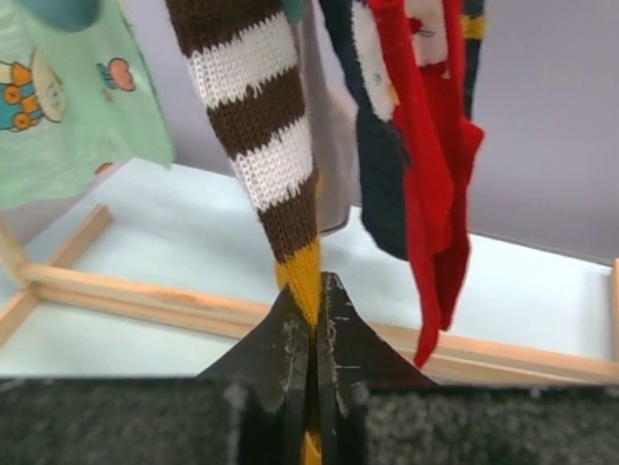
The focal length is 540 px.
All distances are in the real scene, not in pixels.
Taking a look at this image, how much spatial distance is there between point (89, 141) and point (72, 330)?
0.197 metres

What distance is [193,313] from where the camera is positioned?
0.500 m

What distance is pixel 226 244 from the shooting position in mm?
612

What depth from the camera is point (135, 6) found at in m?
0.626

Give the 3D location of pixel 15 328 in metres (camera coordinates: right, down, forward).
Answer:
(-0.307, 0.100, 0.571)

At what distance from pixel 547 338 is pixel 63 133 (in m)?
0.449

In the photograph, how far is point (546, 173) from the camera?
516mm

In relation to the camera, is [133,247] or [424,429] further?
[133,247]

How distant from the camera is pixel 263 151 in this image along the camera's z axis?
0.104m

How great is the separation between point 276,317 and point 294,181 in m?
0.028

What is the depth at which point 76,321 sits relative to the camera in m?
0.560

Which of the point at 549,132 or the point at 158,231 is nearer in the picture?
the point at 549,132

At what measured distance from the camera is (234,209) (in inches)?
25.73

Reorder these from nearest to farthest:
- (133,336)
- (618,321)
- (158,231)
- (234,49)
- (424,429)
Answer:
1. (424,429)
2. (234,49)
3. (618,321)
4. (133,336)
5. (158,231)

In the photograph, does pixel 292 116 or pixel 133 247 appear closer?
pixel 292 116

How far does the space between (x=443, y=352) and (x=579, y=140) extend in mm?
230

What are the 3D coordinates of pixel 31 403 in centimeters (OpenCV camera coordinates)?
(-1.8, 1.1, 3.4)

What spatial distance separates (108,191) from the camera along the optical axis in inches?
28.66

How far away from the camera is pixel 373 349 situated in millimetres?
93

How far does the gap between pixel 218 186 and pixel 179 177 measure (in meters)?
0.065

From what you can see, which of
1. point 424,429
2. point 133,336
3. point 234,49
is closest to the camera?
point 424,429

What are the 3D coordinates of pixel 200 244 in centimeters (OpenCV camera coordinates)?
(-12.5, 1.2, 61.9)
